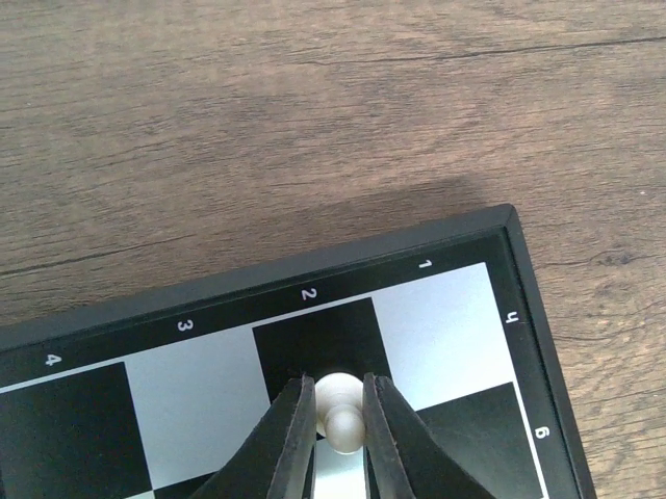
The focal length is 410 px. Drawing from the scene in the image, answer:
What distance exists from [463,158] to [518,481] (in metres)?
0.094

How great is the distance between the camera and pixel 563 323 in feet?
0.425

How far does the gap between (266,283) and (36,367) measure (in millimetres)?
58

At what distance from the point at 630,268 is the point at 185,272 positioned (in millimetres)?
142

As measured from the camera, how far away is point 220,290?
0.103m

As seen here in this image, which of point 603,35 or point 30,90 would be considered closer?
point 30,90

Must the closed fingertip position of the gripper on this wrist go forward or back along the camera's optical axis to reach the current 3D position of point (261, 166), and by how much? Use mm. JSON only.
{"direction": "forward", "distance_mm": 28}

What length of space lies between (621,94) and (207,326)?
0.507ft

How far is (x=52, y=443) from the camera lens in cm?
9.5

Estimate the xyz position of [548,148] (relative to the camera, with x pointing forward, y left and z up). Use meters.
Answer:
(0.134, -0.070, 0.035)

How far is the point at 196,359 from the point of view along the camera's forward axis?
0.330ft

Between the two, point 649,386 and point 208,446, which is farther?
point 649,386

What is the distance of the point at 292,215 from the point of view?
0.403ft

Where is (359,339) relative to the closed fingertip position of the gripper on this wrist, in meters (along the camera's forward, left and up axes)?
(0.010, -0.005, 0.012)

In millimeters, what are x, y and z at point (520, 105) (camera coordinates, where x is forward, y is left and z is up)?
(135, -61, 49)

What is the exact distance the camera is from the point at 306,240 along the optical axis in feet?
0.402

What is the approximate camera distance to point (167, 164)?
0.394ft

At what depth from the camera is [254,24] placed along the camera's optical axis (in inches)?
4.99

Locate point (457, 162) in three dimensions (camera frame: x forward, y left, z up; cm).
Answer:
(13.0, -3.8, 2.9)

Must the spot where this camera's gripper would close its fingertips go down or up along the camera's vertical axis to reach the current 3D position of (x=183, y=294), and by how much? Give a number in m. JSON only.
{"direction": "up", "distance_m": 0.024}

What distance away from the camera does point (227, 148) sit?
0.402 feet

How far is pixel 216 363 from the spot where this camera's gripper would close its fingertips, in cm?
3.2

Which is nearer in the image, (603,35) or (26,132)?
(26,132)

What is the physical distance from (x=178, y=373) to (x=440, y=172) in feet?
0.313

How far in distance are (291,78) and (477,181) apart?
6.7 cm
